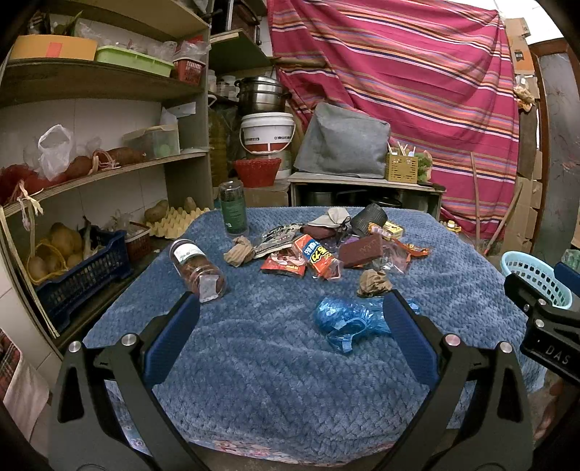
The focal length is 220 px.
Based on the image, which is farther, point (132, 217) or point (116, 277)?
point (132, 217)

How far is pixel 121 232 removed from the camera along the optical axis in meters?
0.491

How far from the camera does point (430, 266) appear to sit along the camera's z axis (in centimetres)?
36.6

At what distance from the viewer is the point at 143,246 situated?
1.987 feet

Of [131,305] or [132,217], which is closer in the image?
[131,305]

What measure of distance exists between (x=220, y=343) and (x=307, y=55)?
150.6cm

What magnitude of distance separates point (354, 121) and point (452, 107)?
0.818 meters

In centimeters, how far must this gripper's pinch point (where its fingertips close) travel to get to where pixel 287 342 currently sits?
13.8

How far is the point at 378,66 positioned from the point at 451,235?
1.155 metres

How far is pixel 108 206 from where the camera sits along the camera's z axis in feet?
2.052

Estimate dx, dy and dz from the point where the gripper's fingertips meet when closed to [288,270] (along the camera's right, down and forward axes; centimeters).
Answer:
(-0.2, 2.8, 22.7)

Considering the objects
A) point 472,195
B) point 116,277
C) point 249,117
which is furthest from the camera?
point 472,195

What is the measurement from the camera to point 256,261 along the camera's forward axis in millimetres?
413

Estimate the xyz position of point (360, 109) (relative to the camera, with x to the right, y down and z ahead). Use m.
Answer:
(0.419, -0.728, 1.160)

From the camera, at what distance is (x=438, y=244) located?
0.436 metres

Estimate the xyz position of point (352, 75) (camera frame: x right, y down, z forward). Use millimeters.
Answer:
(379, -938, 1082)

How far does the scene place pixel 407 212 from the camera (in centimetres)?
62.3

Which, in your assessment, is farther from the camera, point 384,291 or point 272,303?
point 272,303

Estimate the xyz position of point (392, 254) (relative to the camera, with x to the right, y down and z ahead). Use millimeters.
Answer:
(180, 41, 367)

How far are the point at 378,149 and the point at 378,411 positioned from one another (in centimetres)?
103.4

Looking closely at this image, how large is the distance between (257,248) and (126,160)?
49.0cm

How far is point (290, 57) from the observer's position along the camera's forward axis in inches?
43.66

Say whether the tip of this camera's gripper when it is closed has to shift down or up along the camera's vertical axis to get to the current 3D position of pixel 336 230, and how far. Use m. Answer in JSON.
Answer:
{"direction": "up", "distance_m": 0.035}

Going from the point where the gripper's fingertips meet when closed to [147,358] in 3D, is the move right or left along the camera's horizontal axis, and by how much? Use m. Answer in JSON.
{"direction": "left", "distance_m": 0.049}

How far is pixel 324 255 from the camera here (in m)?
0.359

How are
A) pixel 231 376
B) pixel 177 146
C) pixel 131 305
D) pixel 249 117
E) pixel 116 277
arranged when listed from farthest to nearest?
1. pixel 249 117
2. pixel 177 146
3. pixel 116 277
4. pixel 131 305
5. pixel 231 376

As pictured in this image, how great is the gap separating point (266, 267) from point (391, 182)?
819mm
